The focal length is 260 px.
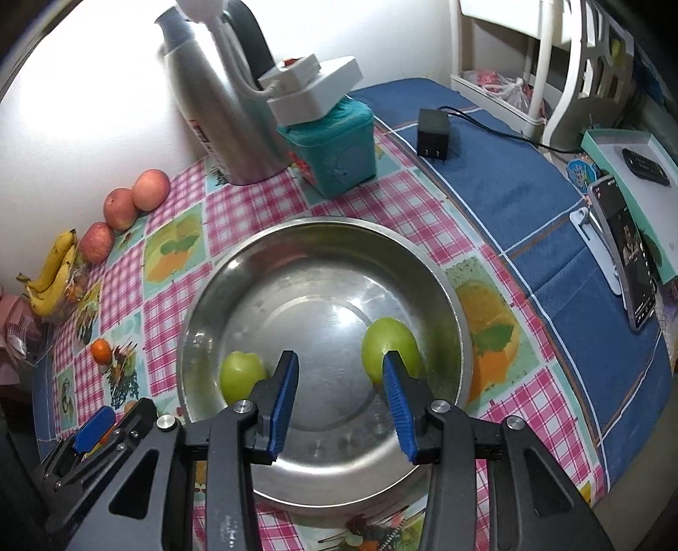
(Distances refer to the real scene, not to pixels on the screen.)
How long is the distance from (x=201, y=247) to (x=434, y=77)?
0.560 m

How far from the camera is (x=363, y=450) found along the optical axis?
16.9 centimetres

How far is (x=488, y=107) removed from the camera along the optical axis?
0.336 metres

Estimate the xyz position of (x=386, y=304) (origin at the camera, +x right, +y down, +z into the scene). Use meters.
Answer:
(0.040, 0.011, 0.210)

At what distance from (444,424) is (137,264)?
41.3 centimetres

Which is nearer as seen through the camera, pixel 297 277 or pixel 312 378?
pixel 312 378

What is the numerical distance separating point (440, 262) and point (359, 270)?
7.4 centimetres

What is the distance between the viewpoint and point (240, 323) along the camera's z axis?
23.1 centimetres

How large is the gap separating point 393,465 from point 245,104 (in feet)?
1.183

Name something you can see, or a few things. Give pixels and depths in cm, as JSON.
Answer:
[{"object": "wide stainless steel bowl", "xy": [326, 237], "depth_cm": 22.3}]

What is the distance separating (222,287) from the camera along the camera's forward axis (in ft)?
0.737

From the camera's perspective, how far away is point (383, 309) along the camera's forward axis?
0.690ft

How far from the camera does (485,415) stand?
0.160 meters

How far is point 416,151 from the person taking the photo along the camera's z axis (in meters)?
0.269

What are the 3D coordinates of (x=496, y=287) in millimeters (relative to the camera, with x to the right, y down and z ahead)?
(139, -4, 197)

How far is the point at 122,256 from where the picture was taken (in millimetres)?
324

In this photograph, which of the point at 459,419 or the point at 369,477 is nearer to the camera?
the point at 459,419
